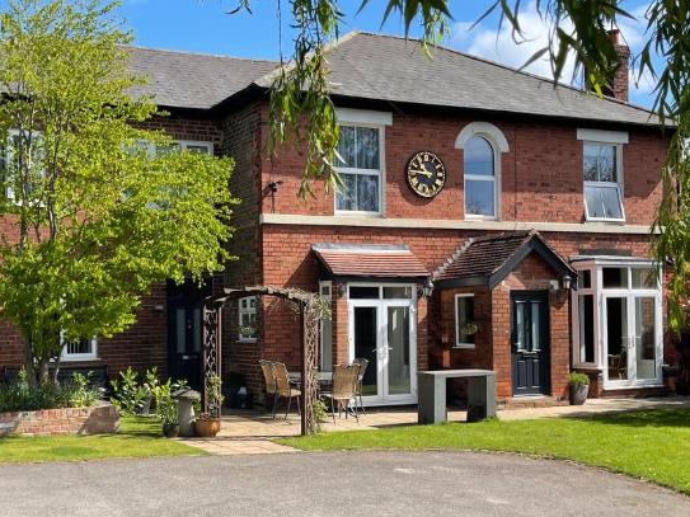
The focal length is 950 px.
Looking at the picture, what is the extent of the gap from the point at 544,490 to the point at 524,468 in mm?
1452

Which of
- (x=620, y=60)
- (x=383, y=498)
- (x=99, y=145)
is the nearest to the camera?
(x=620, y=60)

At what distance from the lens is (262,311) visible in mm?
17862

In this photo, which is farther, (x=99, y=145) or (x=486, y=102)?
(x=486, y=102)

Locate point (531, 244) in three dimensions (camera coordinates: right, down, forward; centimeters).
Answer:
(363, -27, 1869)

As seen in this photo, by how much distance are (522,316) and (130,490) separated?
10.9 m

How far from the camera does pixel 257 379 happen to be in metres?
18.0

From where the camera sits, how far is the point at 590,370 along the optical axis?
2009 centimetres

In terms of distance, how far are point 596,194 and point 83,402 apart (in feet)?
40.2

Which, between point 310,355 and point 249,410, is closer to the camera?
point 310,355

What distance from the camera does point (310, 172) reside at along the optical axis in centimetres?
621

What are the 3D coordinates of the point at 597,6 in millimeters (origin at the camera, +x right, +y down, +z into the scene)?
(1026, -1024, 3900)

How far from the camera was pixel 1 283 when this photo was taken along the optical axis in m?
14.4

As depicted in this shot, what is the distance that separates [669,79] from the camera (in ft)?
16.6

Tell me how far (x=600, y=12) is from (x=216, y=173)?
1193 cm

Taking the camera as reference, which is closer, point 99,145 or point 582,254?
point 99,145

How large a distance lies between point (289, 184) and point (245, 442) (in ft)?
19.7

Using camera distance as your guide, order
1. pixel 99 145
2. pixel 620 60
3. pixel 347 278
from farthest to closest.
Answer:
pixel 347 278
pixel 99 145
pixel 620 60

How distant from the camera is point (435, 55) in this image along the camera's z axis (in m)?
22.8

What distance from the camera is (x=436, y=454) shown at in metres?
12.8

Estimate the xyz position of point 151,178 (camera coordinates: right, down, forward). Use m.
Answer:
(-3.06, -1.27, 14.96)

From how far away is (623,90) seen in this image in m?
25.7

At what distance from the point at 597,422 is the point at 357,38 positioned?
1057 cm
